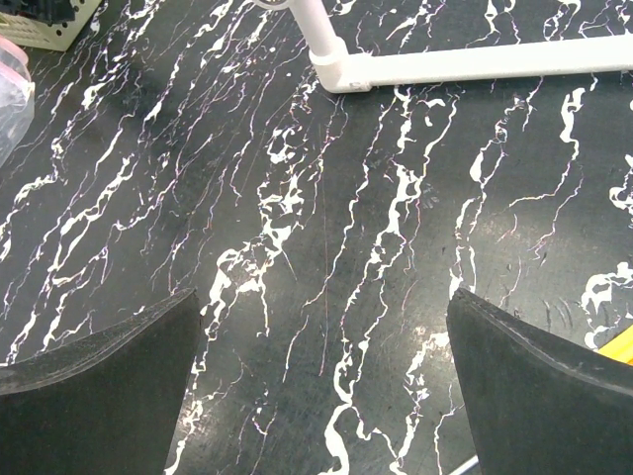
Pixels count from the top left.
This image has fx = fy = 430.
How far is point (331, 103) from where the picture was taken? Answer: About 419 millimetres
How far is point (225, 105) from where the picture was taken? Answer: About 469 millimetres
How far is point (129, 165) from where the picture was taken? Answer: About 483 millimetres
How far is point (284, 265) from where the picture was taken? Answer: About 365 millimetres
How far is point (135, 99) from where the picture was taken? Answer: About 527 millimetres
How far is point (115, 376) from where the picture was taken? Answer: About 89 millimetres
